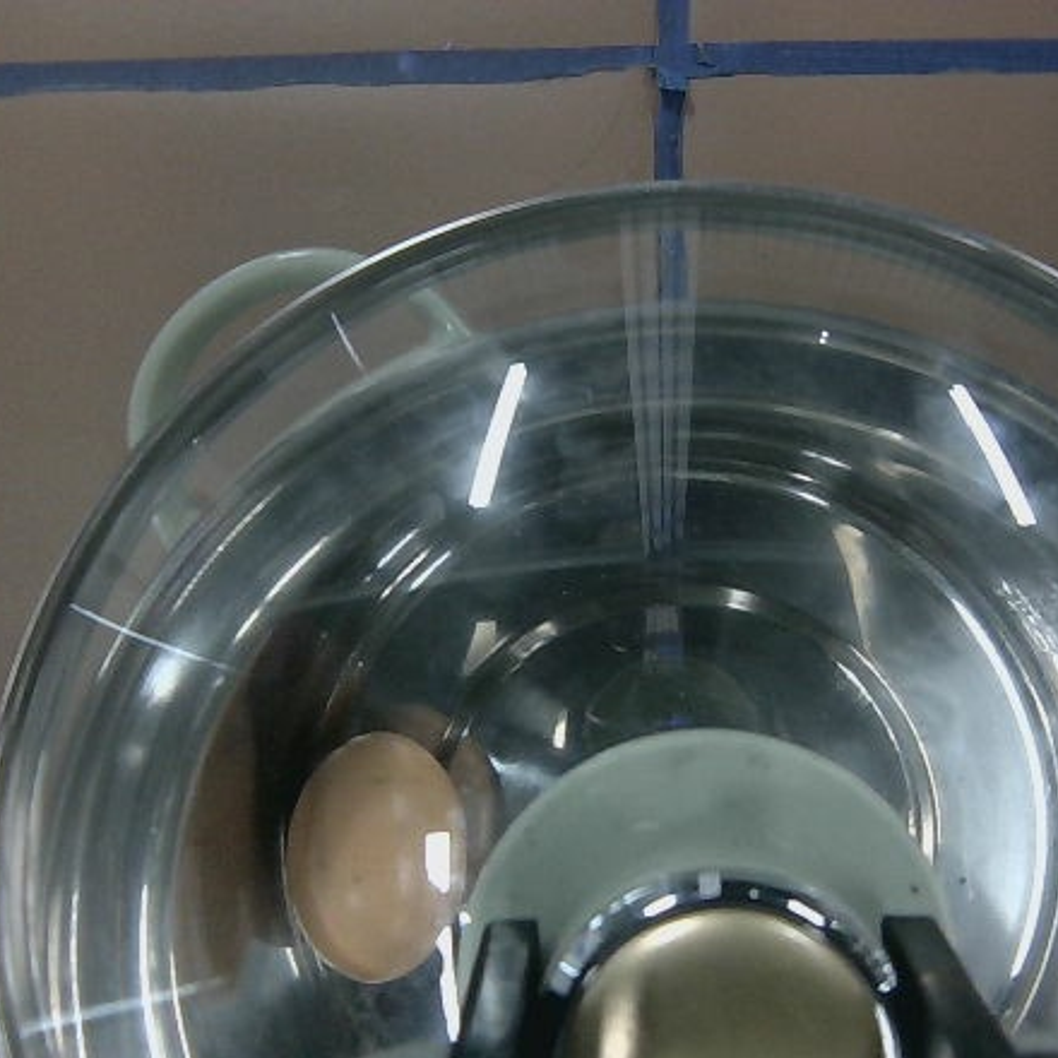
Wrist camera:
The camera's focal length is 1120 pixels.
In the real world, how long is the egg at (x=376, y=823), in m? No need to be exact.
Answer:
0.06
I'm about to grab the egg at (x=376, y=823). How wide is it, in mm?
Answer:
41
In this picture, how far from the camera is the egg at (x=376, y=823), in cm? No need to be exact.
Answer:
26
